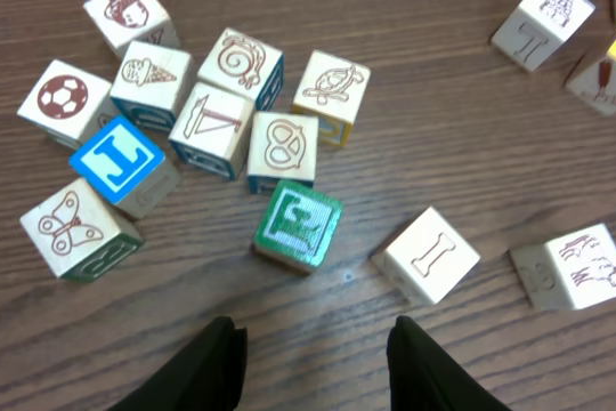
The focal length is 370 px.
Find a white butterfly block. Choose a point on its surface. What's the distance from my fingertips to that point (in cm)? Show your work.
Where the fingertips would meet: pixel (300, 337), depth ≈ 9.5 cm
White butterfly block: pixel (83, 238), depth ≈ 14.8 cm
Forward = object depth − fingertip depth = 14.8 − 9.5 = 5.3 cm
Right of the fingertips ≈ -8.8 cm
Down from the fingertips ≈ -2.1 cm
Distance = √(forward² + right² + down²) = √(5.3² + (-8.8)² + (-2.1)²) = 10.5 cm
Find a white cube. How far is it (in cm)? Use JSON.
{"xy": [69, 107], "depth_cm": 16.1}
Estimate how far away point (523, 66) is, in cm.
21.3
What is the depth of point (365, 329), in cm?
17.5
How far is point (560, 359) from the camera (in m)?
0.18
